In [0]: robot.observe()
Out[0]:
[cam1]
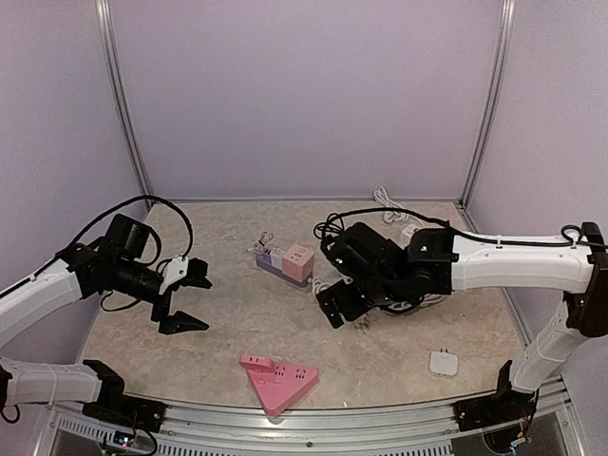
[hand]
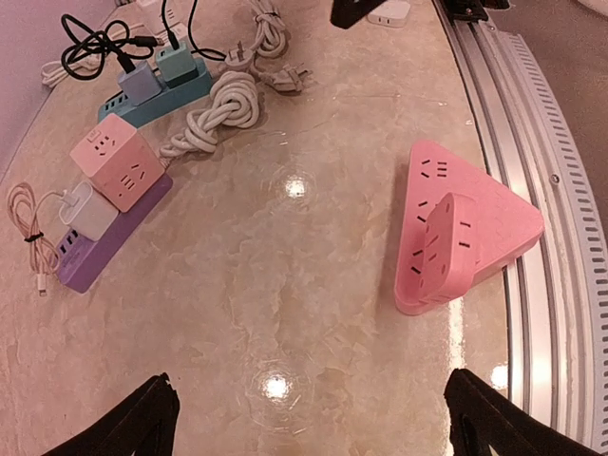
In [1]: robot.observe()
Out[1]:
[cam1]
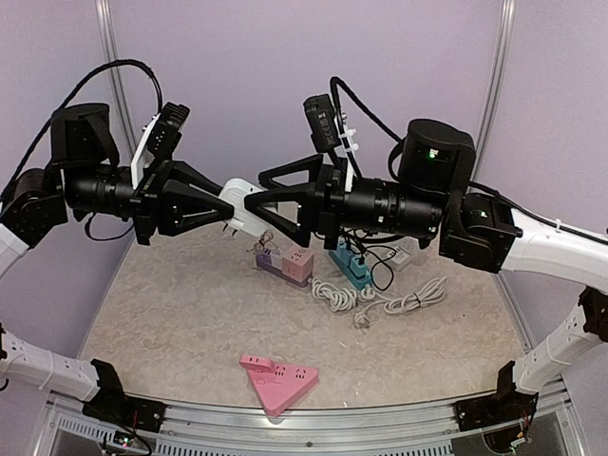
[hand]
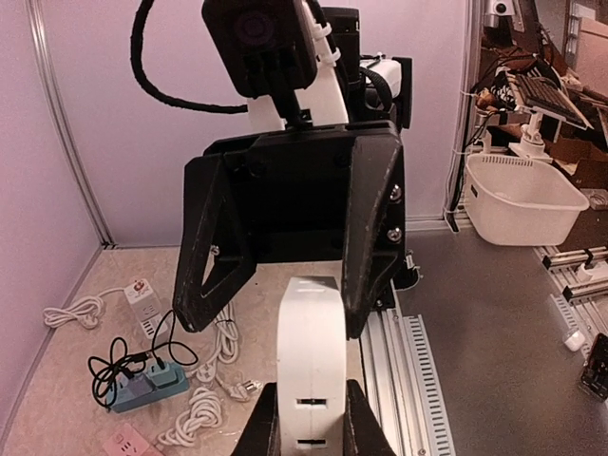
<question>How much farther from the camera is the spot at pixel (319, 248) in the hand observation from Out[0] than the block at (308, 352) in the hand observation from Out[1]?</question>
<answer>203 millimeters</answer>
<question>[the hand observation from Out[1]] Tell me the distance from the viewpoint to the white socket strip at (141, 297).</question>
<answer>around 595 millimeters</answer>
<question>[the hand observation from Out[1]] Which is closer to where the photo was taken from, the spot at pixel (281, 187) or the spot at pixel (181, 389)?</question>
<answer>the spot at pixel (281, 187)</answer>
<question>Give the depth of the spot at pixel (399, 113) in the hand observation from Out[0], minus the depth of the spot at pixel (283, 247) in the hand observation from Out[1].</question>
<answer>163 millimeters</answer>
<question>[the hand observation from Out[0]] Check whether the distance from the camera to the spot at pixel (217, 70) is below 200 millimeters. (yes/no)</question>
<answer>no</answer>
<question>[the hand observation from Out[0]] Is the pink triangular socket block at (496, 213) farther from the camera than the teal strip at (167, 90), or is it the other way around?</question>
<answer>the teal strip</answer>
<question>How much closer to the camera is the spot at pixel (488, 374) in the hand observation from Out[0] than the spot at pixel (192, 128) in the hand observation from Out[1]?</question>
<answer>534 millimeters</answer>
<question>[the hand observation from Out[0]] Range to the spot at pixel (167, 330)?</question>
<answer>around 268 millimeters</answer>
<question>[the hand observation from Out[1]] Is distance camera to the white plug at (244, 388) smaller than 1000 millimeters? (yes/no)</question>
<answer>yes</answer>
